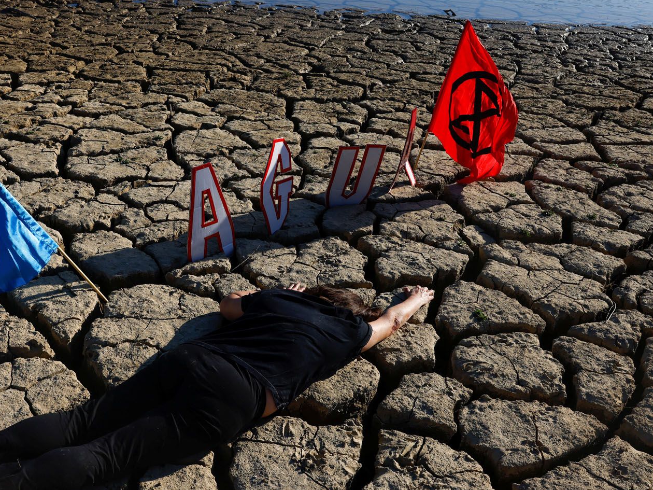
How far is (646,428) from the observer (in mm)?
2569

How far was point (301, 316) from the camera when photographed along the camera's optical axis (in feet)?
8.54

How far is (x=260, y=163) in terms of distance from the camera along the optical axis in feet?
14.3

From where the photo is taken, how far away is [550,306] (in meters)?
3.19

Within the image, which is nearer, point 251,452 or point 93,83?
point 251,452

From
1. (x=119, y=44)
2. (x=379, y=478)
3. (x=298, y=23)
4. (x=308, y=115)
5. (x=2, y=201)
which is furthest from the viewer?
(x=298, y=23)

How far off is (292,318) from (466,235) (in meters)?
1.48

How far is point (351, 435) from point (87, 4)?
765cm

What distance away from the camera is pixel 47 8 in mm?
8029

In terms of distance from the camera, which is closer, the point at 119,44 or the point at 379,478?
the point at 379,478

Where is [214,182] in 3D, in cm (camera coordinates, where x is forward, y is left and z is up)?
(330, 52, 29)

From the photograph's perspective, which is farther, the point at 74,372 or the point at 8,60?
the point at 8,60

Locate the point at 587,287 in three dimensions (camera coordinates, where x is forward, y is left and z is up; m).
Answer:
(3.36, -1.22, -0.19)

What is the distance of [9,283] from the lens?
284 centimetres

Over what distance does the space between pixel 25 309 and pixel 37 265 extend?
0.63 ft

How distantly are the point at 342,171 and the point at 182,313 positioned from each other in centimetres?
136

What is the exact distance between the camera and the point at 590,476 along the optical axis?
2.36 metres

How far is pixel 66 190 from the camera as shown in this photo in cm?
385

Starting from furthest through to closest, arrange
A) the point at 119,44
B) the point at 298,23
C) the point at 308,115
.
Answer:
the point at 298,23 > the point at 119,44 > the point at 308,115

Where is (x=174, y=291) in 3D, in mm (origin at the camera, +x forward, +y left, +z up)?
(3111, 672, -203)

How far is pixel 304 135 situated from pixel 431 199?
47.6 inches

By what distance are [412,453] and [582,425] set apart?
25.4 inches

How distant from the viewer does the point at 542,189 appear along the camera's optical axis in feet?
14.1
